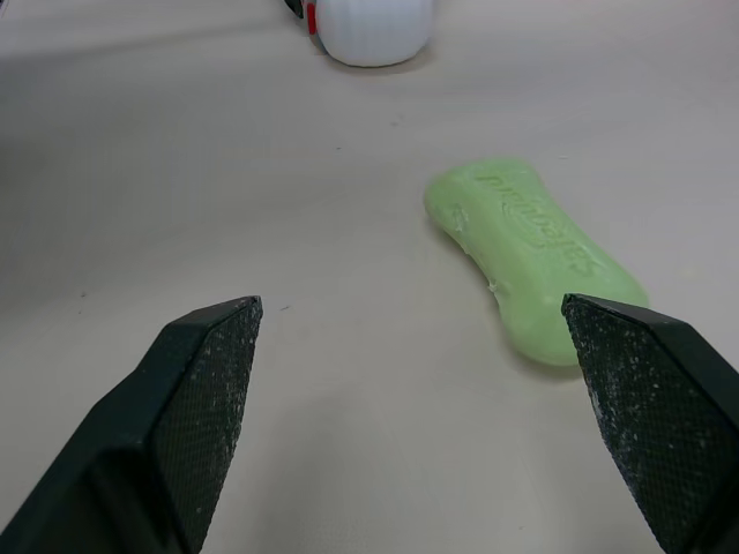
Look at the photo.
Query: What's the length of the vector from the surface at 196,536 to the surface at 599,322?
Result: As the crow flies, the surface at 196,536 to the surface at 599,322 is 0.081 meters.
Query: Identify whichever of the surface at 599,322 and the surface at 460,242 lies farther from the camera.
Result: When the surface at 599,322 and the surface at 460,242 are compared by camera distance, the farther is the surface at 460,242.
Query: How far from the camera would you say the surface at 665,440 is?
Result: The surface at 665,440 has a depth from the camera of 0.068 meters.
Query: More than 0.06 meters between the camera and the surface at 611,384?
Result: Yep.
